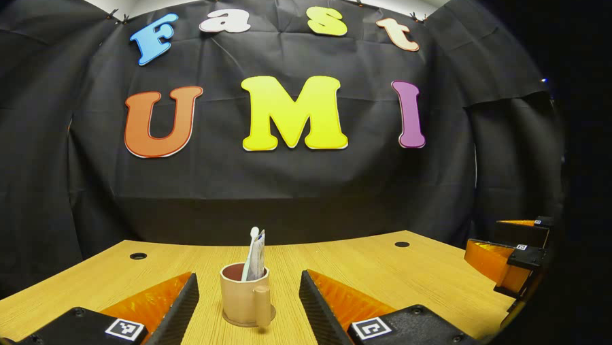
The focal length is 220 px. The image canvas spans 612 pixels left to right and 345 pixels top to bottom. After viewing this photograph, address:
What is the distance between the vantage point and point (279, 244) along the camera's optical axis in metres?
0.632

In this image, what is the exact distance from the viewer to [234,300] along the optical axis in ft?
0.765

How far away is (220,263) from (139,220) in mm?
326

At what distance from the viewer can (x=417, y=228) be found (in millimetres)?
744

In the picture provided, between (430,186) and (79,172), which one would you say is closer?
(79,172)

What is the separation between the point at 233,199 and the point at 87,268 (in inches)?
18.50

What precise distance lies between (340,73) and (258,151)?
45.8 cm

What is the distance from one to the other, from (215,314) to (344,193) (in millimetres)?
547

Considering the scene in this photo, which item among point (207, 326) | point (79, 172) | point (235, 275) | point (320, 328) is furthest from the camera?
point (79, 172)

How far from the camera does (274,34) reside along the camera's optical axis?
705mm

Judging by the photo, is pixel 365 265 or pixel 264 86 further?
pixel 264 86

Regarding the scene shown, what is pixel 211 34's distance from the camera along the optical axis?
2.106ft

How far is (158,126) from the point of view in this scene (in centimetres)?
55.4

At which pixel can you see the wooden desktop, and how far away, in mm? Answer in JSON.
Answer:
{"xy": [419, 276], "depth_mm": 381}

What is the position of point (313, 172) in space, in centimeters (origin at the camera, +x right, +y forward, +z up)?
(2.3, 67.3, 0.0)

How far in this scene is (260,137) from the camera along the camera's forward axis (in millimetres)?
644

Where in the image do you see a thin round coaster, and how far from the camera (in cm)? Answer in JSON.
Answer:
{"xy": [230, 320], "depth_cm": 23.3}

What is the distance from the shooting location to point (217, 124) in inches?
24.14

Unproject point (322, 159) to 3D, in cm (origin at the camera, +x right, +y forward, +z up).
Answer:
(5.4, 68.8, 4.6)

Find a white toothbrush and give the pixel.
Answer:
[253,245]
